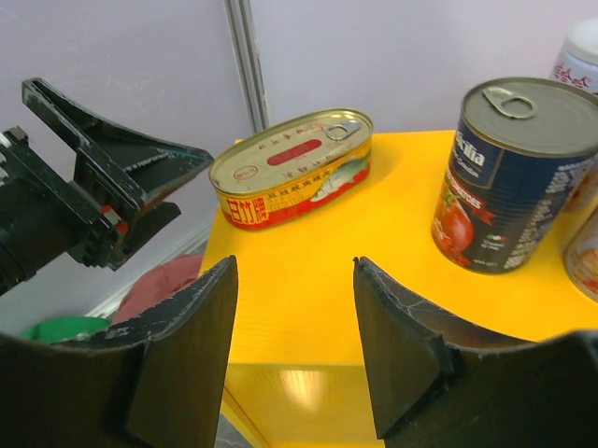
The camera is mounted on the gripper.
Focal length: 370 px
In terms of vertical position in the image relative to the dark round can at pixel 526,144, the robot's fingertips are further down.
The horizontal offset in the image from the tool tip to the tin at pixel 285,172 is 8mm left.
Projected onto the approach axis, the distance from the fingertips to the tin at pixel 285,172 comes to 132mm.
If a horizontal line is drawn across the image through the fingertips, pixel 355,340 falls below it.
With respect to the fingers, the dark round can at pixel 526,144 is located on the right.
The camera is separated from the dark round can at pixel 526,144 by 182mm.
